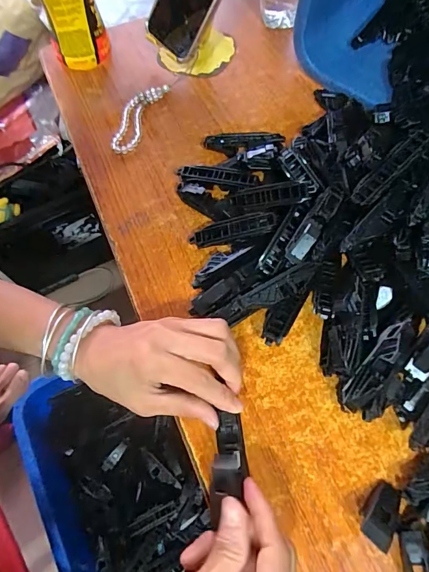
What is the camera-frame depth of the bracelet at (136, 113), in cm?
43.7
